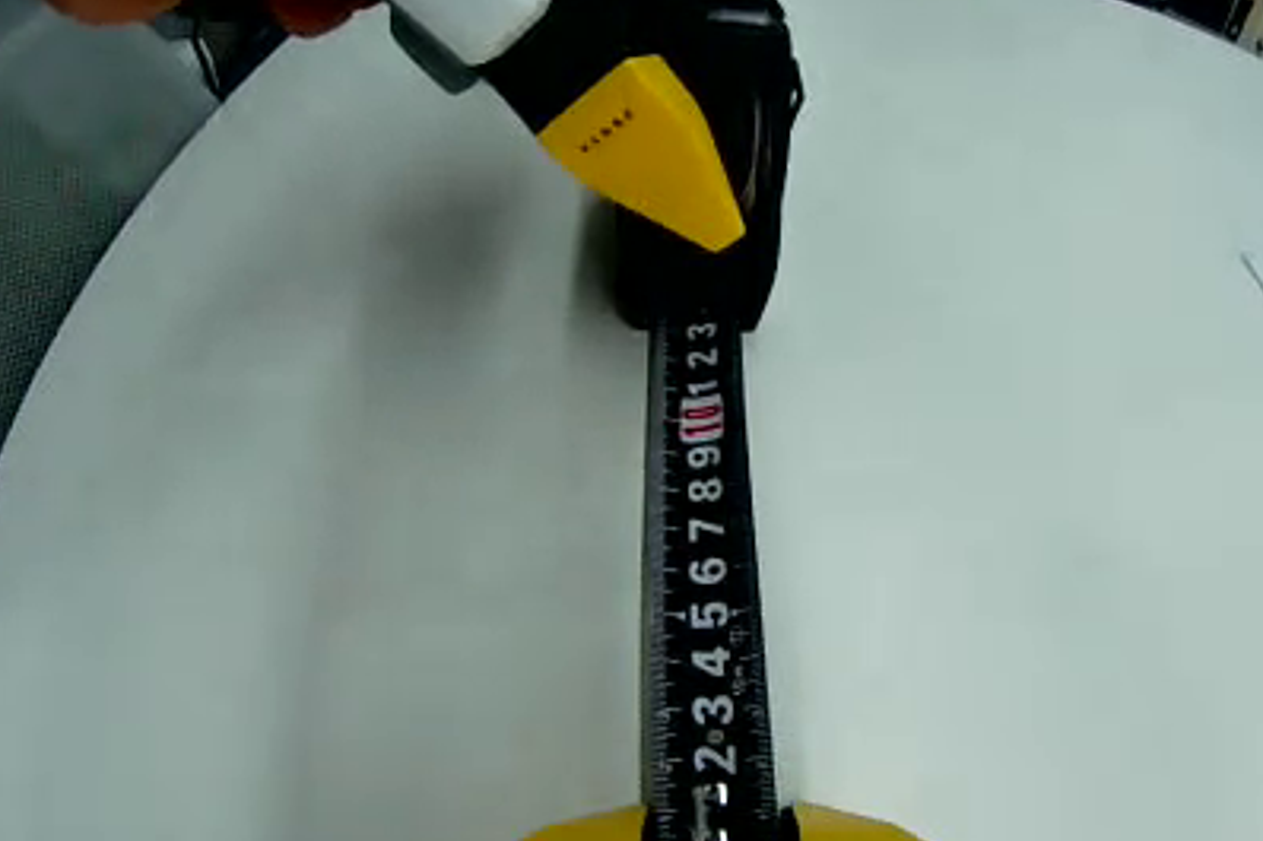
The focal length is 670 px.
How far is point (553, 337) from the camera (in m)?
0.19
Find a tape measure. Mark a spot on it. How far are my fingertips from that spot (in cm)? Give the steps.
Where the fingertips would meet: at (746, 798), depth ~ 12.5 cm
Tape measure: at (709, 763), depth ~ 11.6 cm
Forward = object depth - fingertip depth = 11.6 - 12.5 = -0.9 cm
Right of the fingertips ~ -0.7 cm
Down from the fingertips ~ -1.2 cm
Total distance = sqrt(forward**2 + right**2 + down**2) = sqrt((-0.9)**2 + (-0.7)**2 + (-1.2)**2) = 1.7 cm
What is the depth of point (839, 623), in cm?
14.9
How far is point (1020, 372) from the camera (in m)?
0.19
